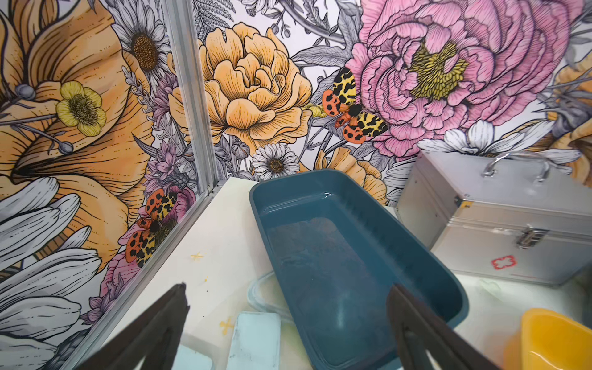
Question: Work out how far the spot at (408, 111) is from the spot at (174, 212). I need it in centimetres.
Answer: About 55.9 centimeters, straight-line.

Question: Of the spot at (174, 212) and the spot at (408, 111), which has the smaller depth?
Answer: The spot at (408, 111) is nearer.

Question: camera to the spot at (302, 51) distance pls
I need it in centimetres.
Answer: Looks like 41.0 centimeters.

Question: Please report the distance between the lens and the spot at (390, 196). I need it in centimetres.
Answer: The spot at (390, 196) sits about 53.2 centimeters away.

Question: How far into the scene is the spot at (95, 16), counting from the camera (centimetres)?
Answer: Roughly 27.5 centimeters.

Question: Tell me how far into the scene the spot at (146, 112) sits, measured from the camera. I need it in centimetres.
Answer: 37.7 centimeters from the camera.

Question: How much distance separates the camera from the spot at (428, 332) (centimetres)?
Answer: Somewhere near 7.0 centimeters.

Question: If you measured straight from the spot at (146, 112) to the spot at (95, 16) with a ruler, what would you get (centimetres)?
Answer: Straight line: 13.6 centimeters.

